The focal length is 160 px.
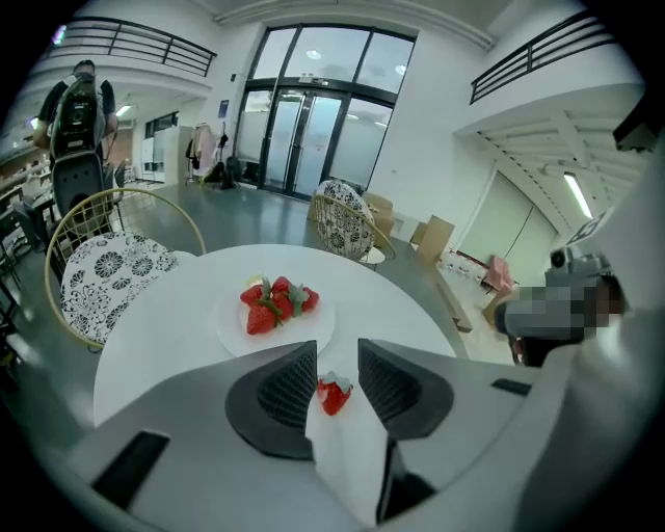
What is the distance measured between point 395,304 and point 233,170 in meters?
4.414

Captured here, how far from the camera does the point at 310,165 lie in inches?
122.74

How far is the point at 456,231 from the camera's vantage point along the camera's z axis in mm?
2943

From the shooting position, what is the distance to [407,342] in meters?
0.214

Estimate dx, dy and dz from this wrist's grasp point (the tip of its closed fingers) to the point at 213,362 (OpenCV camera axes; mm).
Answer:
(-132, 46, 12)

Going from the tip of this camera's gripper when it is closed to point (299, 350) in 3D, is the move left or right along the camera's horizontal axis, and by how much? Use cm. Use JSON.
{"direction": "left", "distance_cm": 3.1}

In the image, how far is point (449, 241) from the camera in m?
3.090

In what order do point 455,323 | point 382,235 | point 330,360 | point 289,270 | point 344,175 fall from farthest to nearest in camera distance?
1. point 344,175
2. point 455,323
3. point 382,235
4. point 289,270
5. point 330,360

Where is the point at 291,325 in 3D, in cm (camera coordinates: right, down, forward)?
(-5.4, 7.6, 18.6)

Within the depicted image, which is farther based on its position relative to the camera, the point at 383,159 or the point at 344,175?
the point at 344,175

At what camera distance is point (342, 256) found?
0.799m

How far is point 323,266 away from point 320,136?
3.676 meters

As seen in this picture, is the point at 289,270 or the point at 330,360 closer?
the point at 330,360

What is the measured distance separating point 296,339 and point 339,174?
11.838 ft

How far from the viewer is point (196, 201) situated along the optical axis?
7.442ft

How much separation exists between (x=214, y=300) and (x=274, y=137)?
4174 millimetres

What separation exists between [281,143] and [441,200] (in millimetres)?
3671

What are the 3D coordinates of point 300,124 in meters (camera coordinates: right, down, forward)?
(-0.729, -3.037, 2.671)

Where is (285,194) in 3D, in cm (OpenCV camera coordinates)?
(-123.2, -175.3, 363.1)

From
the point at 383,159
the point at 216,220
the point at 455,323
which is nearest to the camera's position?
the point at 455,323

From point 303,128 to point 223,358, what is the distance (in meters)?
4.029

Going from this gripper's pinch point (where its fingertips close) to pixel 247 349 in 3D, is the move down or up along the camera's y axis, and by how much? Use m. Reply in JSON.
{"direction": "down", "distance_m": 0.035}

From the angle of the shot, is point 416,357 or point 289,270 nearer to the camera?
point 416,357

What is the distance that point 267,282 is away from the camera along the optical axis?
7.84 inches

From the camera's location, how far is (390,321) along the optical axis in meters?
0.243

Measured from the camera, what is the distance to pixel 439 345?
22.0 cm

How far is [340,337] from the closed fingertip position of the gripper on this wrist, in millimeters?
96
